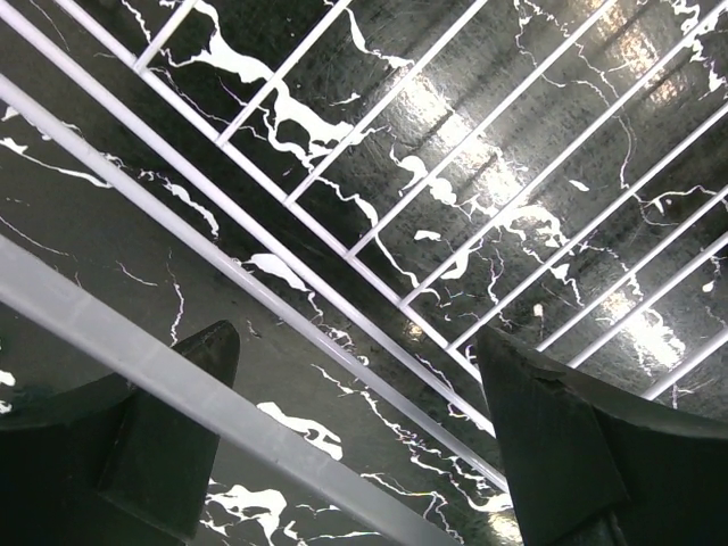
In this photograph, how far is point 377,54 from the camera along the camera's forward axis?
16.0cm

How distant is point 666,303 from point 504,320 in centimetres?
8.5

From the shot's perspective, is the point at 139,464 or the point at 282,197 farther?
the point at 282,197

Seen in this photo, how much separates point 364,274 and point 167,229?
0.265 feet

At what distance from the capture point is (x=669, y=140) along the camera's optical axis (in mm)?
188

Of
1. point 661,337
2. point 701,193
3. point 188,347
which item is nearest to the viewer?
point 188,347

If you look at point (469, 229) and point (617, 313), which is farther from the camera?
point (617, 313)

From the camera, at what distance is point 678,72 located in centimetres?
17.8

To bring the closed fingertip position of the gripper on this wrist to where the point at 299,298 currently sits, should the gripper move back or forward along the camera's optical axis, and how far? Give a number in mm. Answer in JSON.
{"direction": "forward", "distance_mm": 41}

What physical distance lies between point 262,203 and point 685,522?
0.155m

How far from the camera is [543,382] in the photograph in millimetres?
98

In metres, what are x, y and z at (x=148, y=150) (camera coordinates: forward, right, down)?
(0.161, -0.079, -0.046)

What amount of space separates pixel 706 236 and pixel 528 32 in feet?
0.433

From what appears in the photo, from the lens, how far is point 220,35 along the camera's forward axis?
0.151 m

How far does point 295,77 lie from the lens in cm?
15.9

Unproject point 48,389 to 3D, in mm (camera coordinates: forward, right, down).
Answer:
(189, -137, 49)

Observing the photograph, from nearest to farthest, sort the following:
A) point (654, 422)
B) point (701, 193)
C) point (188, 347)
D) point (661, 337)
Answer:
1. point (654, 422)
2. point (188, 347)
3. point (701, 193)
4. point (661, 337)

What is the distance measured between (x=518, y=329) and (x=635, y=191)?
80mm

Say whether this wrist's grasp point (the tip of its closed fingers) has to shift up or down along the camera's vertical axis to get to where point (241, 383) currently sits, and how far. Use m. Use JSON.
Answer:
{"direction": "down", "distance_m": 0.029}

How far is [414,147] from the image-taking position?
0.174 meters

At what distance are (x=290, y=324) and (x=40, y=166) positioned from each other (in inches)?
4.34

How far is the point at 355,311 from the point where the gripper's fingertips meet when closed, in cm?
4.7

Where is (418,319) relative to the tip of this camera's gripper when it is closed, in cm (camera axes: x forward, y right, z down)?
(5.3, 2.6, 0.0)

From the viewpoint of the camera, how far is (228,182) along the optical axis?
0.169m

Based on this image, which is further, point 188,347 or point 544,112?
point 544,112

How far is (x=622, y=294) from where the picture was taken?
213 mm

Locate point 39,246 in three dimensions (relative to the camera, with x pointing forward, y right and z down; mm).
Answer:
(167, -125, -12)
